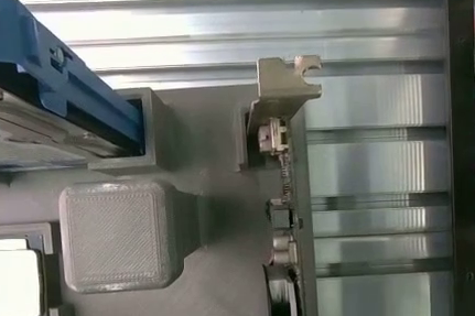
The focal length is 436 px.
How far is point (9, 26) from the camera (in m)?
0.096
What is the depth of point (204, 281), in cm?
25.3
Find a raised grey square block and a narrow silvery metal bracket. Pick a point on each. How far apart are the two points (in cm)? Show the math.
Raised grey square block: pixel (118, 237), depth: about 10.8 cm
Narrow silvery metal bracket: pixel (289, 82), depth: about 12.9 cm
Offset across the image: about 6.3 cm
Depth offset = 12.9 - 10.8 = 2.1 cm
Straight-line distance = sqrt(offset across the image^2 + depth offset^2) = sqrt(6.3^2 + 2.1^2) = 6.6 cm
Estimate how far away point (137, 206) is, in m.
0.108
